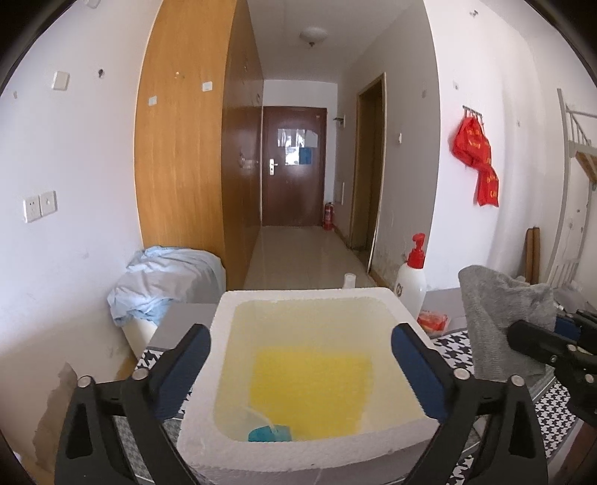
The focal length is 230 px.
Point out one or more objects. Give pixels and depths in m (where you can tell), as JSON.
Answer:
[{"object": "tall wooden wardrobe", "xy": [182, 149], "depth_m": 1.064}, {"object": "white foam box", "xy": [299, 299], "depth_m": 0.222}, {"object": "dark brown door", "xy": [293, 165], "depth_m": 3.485}, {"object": "ceiling lamp", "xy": [313, 36]}, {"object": "tiled corridor floor", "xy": [299, 253], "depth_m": 2.732}]

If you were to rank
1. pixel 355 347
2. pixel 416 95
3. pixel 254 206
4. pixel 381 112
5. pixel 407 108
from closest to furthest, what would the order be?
1. pixel 355 347
2. pixel 416 95
3. pixel 407 108
4. pixel 381 112
5. pixel 254 206

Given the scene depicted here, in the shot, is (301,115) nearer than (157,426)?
No

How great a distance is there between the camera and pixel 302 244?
304.7 centimetres

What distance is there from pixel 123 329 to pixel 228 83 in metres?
1.510

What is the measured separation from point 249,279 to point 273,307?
1958 mm

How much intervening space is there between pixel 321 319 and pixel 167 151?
4.358ft

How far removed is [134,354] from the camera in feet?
3.291

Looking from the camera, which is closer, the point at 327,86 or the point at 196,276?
the point at 196,276

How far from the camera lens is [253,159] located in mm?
2567

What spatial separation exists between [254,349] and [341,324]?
95mm

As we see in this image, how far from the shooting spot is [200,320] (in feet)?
1.377

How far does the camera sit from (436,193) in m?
1.182

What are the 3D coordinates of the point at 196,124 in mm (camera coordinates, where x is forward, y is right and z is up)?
(1019, -574, 747)

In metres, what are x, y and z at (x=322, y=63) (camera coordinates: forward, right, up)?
(2.262, 0.304, 2.662)

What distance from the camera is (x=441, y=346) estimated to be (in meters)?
0.350

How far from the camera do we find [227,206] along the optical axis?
138.2 cm

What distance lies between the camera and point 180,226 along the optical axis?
1245 millimetres
